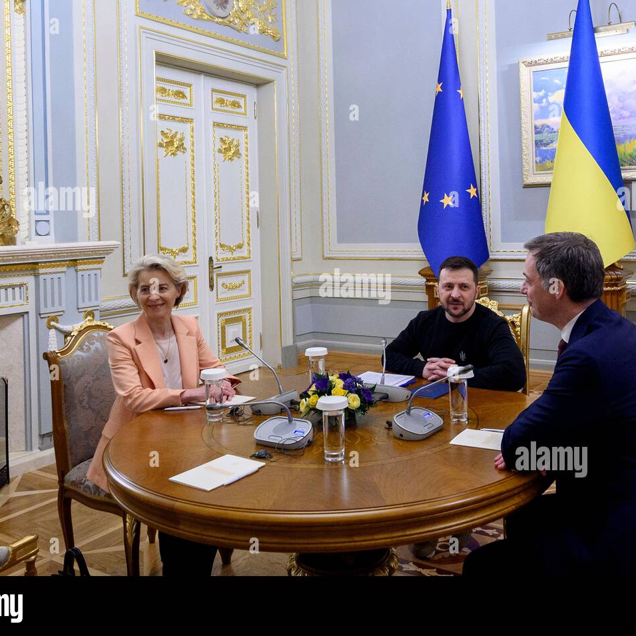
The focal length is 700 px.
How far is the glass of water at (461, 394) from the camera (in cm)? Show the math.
Edges: (460, 366), (460, 423)
Real size across the line of sight: about 16.5 cm
Size in the image = 423 - 366 = 57 px
Depth = focal length * real size / size in the image = 700 * 16.5 / 57 = 202.6 cm
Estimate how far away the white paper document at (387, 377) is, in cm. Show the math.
Edges: (357, 376), (411, 382)
Real size across the line of sight: about 19.8 cm
Size in the image = sqrt((411 - 357)^2 + (382 - 376)^2) = 54 px
Depth = focal length * real size / size in the image = 700 * 19.8 / 54 = 256.7 cm
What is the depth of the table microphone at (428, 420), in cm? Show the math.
Edges: (464, 366), (405, 440)
Real size across the line of sight: about 25.7 cm
Size in the image = sqrt((464 - 405)^2 + (440 - 366)^2) = 95 px
Depth = focal length * real size / size in the image = 700 * 25.7 / 95 = 189.4 cm
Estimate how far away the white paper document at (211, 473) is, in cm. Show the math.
Edges: (169, 480), (264, 463)
Real size across the line of sight: about 22.2 cm
Size in the image = sqrt((264 - 169)^2 + (480 - 463)^2) = 97 px
Depth = focal length * real size / size in the image = 700 * 22.2 / 97 = 160.2 cm
